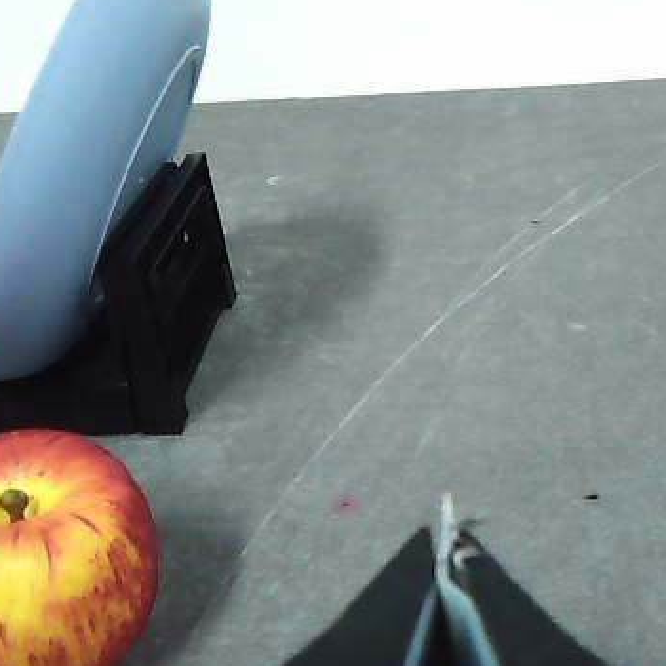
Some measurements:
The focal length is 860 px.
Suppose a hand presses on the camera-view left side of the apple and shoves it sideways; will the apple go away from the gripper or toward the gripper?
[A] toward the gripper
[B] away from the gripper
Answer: [A] toward the gripper
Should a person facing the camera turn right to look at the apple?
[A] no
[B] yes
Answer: [B] yes
